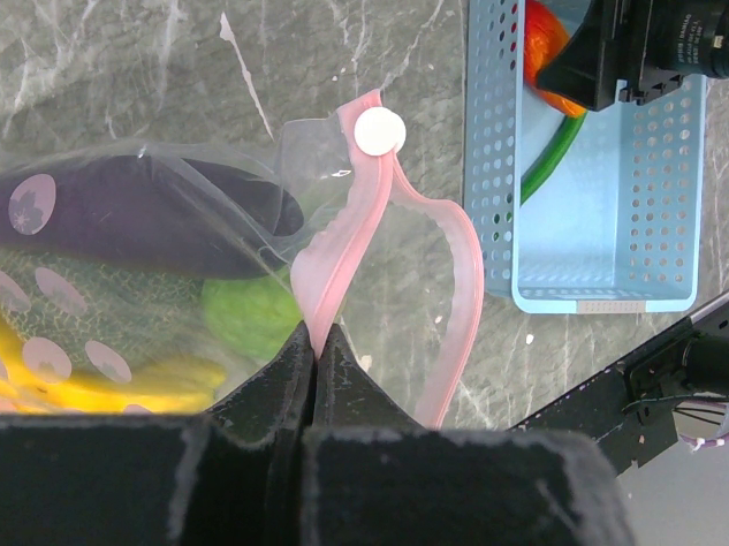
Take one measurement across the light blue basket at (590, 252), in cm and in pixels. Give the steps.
Physical size ≈ 21.8 cm
Edge pixels: (466, 151), (702, 158)
Apparent size = √((702 − 466)² + (158 − 151)²) = 236 px
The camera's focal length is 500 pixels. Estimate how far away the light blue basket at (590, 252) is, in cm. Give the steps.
Depth = focal length × physical size / apparent size = 500 × 21.8 / 236 = 46.2 cm
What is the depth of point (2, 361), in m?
0.271
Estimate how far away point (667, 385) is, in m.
0.544
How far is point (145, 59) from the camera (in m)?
0.361
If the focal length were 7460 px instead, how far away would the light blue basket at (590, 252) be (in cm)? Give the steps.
Depth = focal length × physical size / apparent size = 7460 × 21.8 / 236 = 689.1 cm
